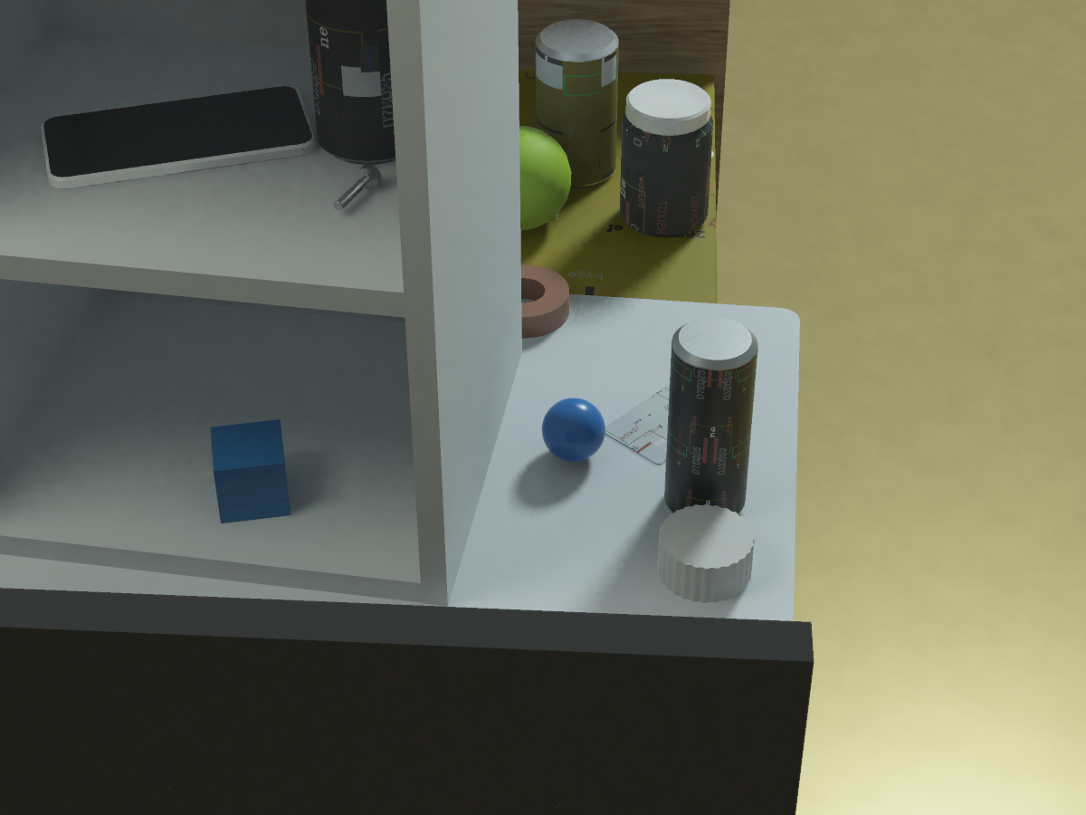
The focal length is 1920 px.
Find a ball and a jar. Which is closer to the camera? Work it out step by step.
Ball: pixel (573, 429), depth ≈ 126.6 cm
Jar: pixel (666, 158), depth ≈ 145.8 cm
Comparison: 126.6 < 145.8
Answer: ball
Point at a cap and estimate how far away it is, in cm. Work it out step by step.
Location: (705, 553)
Edges: (701, 601), (709, 505)
Apparent size = √((709 - 701)² + (601 - 505)²) = 96 px
Real size ≈ 6.4 cm
Depth = focal length · real size / apparent size = 1920 · 6.4 / 96 = 128.0 cm
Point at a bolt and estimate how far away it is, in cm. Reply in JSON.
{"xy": [365, 181], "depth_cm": 111.6}
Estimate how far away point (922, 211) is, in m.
3.16
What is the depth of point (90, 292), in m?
1.40
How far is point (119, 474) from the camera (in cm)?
126.0
